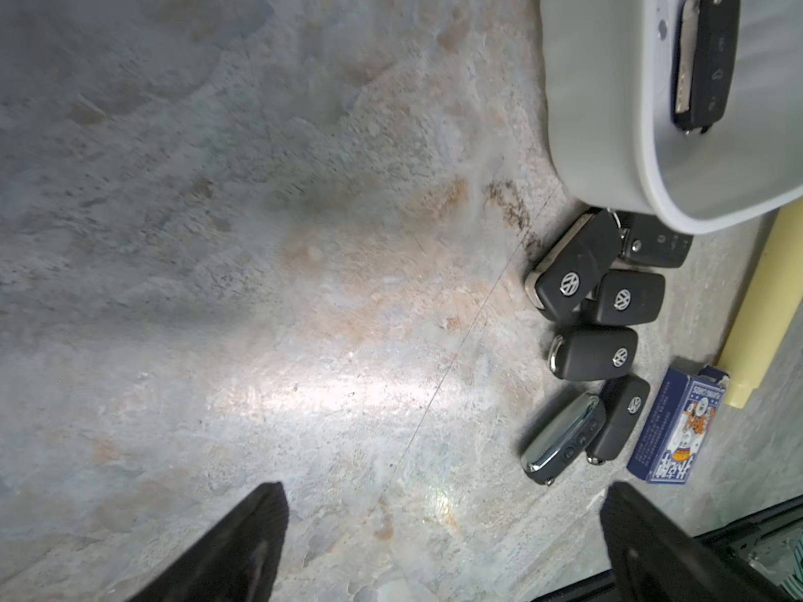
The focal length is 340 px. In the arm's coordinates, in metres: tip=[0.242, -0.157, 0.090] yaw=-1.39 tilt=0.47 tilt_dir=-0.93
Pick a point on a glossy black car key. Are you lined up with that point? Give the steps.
Glossy black car key: at (565, 277)
Where the gripper would land: (372, 371)
Offset right in the image ≈ 0.105 m
Offset up in the image ≈ 0.040 m
Image right, in the arm's axes = (cos(yaw), sin(yaw)) = (cos(-1.39), sin(-1.39)) = (0.180, -0.984)
Image up, in the arm's axes = (-sin(yaw), cos(yaw)) = (0.984, 0.180)
Move = offset right × image right + offset up × image up = 0.105 × (0.180, -0.984) + 0.040 × (0.984, 0.180) = (0.058, -0.096) m
Target = tip + move = (0.242, -0.157) + (0.058, -0.096) = (0.300, -0.253) m
Distance to move = √(0.058² + (-0.096)²) = 0.112 m
Lined up (within 0.02 m)? 0.112 ≥ 0.02, so no
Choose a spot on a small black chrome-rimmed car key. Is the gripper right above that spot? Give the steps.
Small black chrome-rimmed car key: at (592, 354)
Where the gripper would land: (372, 371)
Offset right in the image ≈ 0.135 m
Offset up in the image ≈ -0.010 m (measured parallel to the ground, though from here the point appears above the landing spot)
Image right, in the arm's axes = (cos(yaw), sin(yaw)) = (cos(-1.39), sin(-1.39)) = (0.180, -0.984)
Image up, in the arm's axes = (-sin(yaw), cos(yaw)) = (0.984, 0.180)
Move = offset right × image right + offset up × image up = 0.135 × (0.180, -0.984) + (-0.010) × (0.984, 0.180) = (0.014, -0.135) m
Target = tip + move = (0.242, -0.157) + (0.014, -0.135) = (0.256, -0.292) m
Distance to move = √(0.014² + (-0.135)²) = 0.136 m
Lined up (within 0.02 m)? 0.136 ≥ 0.02, so no
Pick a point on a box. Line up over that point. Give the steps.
Box: at (686, 406)
Where the gripper would land: (372, 371)
Offset right in the image ≈ 0.244 m
Offset up in the image ≈ -0.069 m
Image right, in the arm's axes = (cos(yaw), sin(yaw)) = (cos(-1.39), sin(-1.39)) = (0.180, -0.984)
Image up, in the arm's axes = (-sin(yaw), cos(yaw)) = (0.984, 0.180)
Move = offset right × image right + offset up × image up = 0.244 × (0.180, -0.984) + (-0.069) × (0.984, 0.180) = (-0.024, -0.253) m
Target = tip + move = (0.242, -0.157) + (-0.024, -0.253) = (0.218, -0.410) m
Distance to move = √((-0.024)² + (-0.253)²) = 0.254 m
Lined up before moving (within 0.02 m)? 0.254 ≥ 0.02, so no
